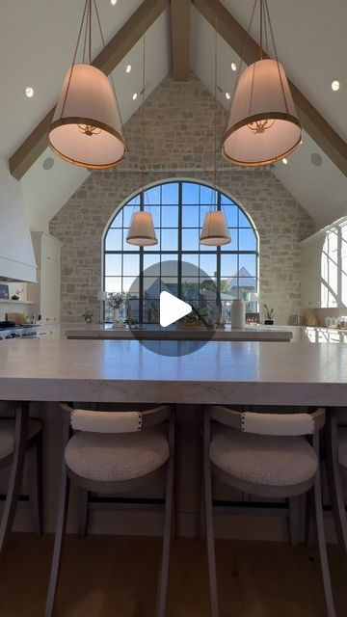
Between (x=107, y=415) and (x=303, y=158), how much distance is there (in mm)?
6702

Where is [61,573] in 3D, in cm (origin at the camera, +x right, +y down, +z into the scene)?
(-47, 111, 140)

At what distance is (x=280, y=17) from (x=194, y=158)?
149 inches

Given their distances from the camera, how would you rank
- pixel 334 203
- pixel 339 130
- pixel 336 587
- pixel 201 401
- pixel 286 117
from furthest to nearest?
pixel 334 203
pixel 339 130
pixel 286 117
pixel 336 587
pixel 201 401

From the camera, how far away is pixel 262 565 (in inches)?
57.2

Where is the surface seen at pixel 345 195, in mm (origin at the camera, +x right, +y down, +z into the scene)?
(3071, -2022, 5988)

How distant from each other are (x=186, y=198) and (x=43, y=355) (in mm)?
7331

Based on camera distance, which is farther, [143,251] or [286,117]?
[143,251]

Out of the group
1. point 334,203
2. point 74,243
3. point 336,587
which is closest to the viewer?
point 336,587

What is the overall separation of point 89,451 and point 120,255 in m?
7.57

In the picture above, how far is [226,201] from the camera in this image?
824 cm

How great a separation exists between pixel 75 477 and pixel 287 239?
7765mm

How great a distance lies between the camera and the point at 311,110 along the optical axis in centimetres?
494

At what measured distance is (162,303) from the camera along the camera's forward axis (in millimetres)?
5172

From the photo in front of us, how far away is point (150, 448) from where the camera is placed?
1.17 meters

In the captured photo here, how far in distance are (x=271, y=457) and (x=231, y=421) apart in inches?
7.2

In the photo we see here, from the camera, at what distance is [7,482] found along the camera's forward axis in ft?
5.41

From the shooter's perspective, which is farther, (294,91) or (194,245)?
(194,245)

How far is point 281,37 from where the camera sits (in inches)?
175

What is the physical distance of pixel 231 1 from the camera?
4.58 meters

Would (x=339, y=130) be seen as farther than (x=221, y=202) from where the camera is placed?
No

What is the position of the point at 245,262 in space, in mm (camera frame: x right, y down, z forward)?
(1771, -1129, 8273)

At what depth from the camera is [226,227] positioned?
14.2ft
